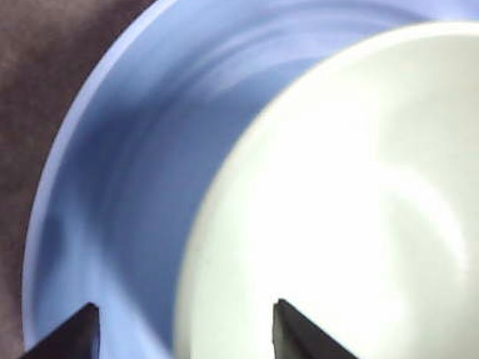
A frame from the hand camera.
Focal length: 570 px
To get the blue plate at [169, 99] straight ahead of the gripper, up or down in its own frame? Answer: up
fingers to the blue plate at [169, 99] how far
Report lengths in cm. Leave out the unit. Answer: 6.6
